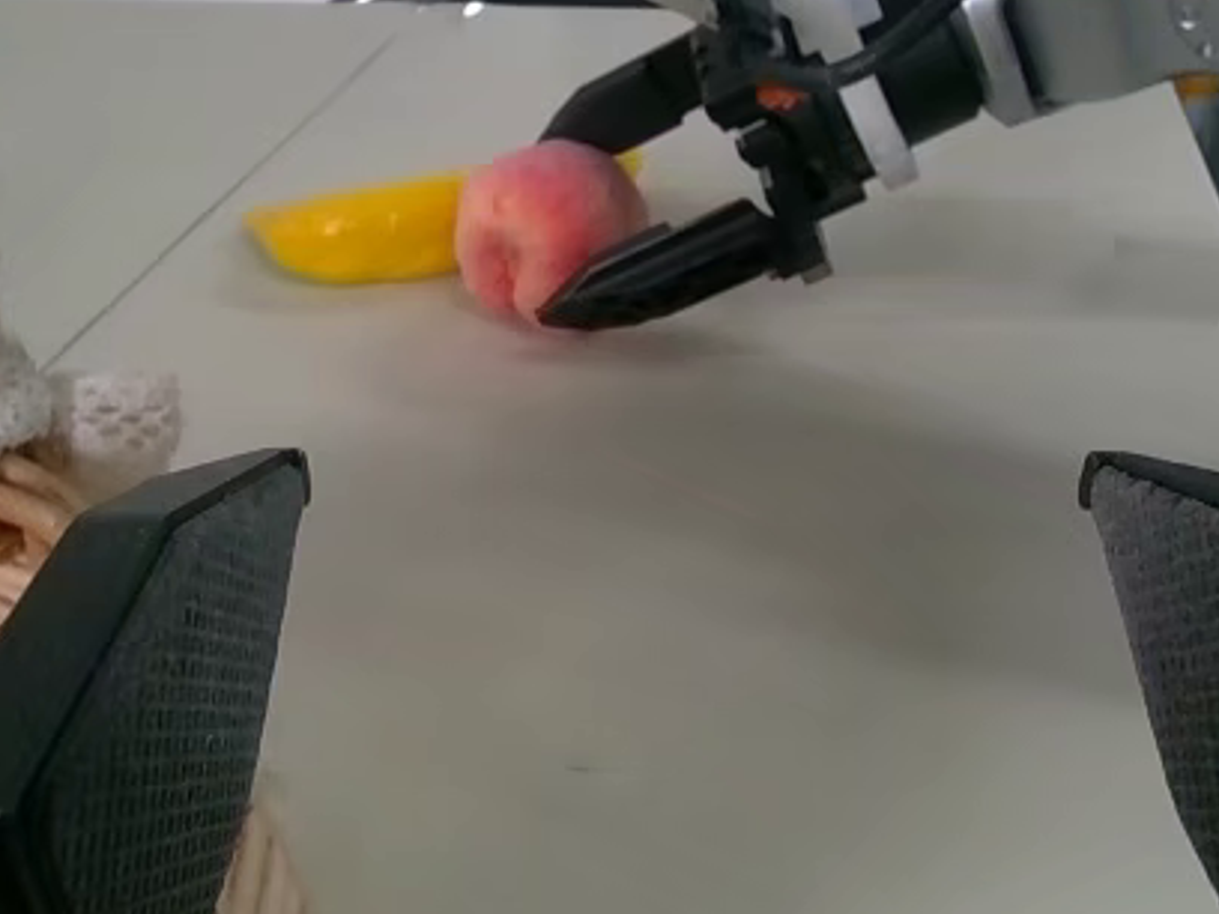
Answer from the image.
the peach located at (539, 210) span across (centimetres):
4.4
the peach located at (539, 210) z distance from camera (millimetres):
365
